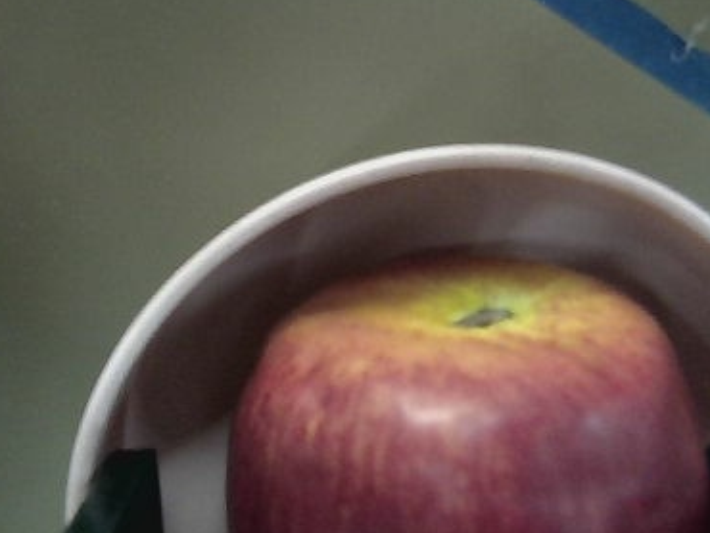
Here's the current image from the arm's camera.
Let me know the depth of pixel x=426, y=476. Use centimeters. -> About 12.2 cm
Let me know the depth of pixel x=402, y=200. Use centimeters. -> About 16.3 cm
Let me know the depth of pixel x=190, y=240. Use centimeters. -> About 17.7 cm
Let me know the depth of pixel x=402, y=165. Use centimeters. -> About 15.5 cm
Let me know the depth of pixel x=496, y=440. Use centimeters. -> About 12.3 cm
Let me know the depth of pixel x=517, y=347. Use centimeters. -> About 13.4 cm
